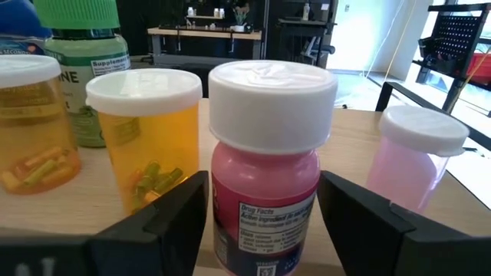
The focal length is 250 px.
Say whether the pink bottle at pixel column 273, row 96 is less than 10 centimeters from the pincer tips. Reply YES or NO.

YES

